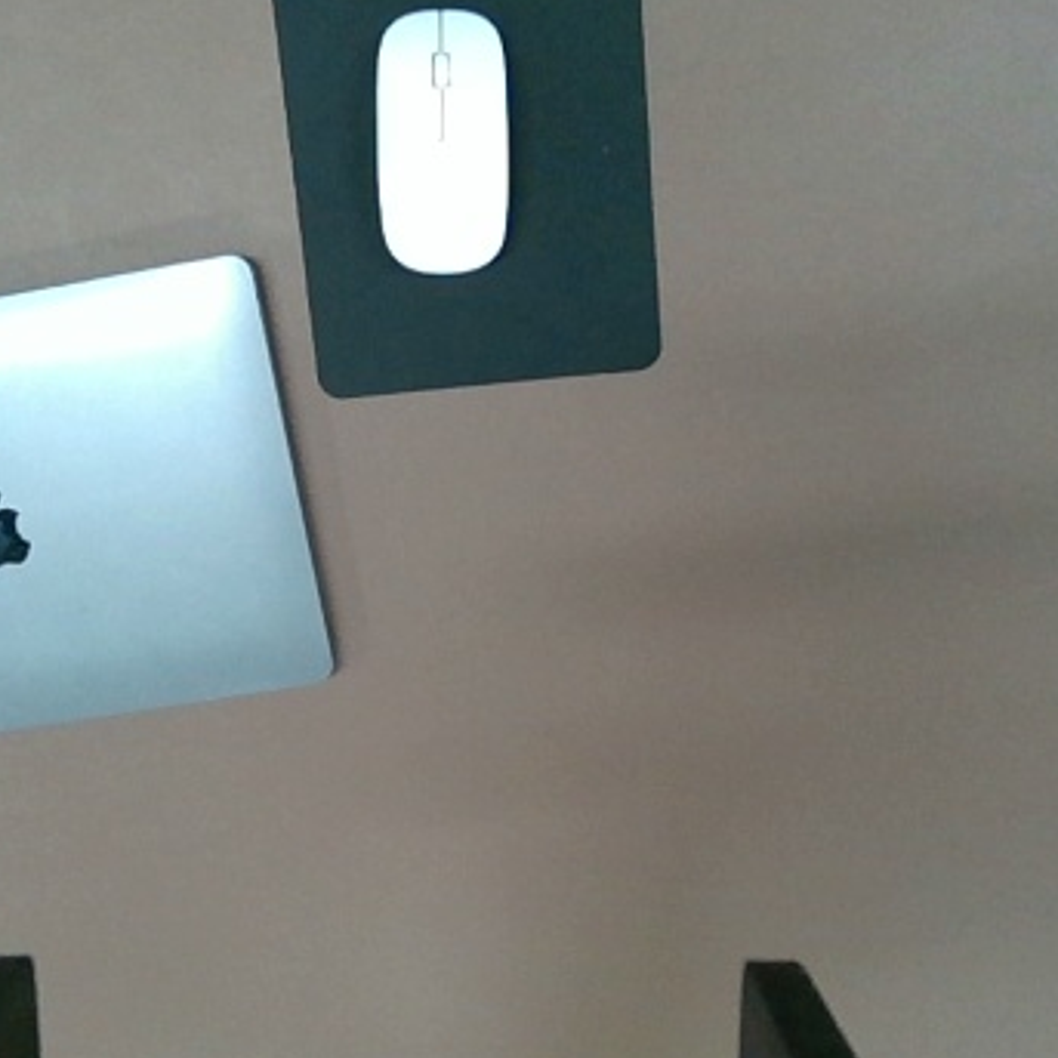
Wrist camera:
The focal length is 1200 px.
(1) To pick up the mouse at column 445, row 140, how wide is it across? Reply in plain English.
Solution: My estimate is 5.8 centimeters.
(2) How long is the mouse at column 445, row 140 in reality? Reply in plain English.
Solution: around 11.1 centimeters
